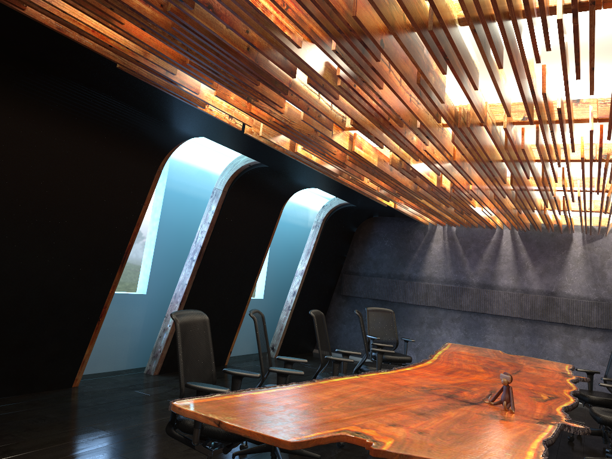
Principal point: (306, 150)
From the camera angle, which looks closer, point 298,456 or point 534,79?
point 534,79

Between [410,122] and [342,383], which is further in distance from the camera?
[410,122]

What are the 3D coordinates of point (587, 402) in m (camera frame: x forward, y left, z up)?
(6.31, -3.38, -3.03)

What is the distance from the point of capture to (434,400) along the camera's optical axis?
3.74 meters

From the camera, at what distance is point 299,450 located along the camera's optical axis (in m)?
4.44

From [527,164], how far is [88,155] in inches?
185

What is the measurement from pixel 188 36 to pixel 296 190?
5.82 m

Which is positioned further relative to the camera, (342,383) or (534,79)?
(342,383)

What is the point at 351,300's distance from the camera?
11430 mm

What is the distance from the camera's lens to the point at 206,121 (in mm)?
5548

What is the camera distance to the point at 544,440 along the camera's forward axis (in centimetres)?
294

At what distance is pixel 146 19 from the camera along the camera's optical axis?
10.0 feet

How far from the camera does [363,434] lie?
105 inches

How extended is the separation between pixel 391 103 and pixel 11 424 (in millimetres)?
4348

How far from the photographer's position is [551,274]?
977 cm

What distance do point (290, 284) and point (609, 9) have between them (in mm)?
9304

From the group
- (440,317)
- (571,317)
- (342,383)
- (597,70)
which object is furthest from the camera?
(440,317)

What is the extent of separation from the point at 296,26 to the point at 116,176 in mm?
3618

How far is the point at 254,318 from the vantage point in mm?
4459

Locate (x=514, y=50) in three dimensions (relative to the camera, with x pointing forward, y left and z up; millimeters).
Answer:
(3041, -1209, 582)

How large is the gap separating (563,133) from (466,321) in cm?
704

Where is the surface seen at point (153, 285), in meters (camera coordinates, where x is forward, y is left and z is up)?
(8.00, 2.32, -2.05)

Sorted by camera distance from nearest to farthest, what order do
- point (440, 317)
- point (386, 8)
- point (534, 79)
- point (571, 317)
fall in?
point (386, 8) < point (534, 79) < point (571, 317) < point (440, 317)
